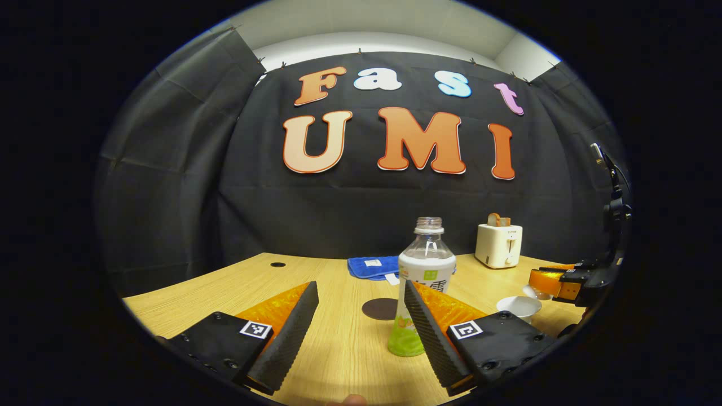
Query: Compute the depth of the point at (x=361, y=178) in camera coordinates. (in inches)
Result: ~30.6 in
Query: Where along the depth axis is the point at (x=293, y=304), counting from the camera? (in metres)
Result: ~0.096 m
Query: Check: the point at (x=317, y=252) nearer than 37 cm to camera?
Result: nope
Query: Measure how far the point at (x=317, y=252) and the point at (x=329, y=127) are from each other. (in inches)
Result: ~26.7 in
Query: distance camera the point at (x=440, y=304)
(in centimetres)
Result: ~9.6 cm
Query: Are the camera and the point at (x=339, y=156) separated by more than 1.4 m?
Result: nope
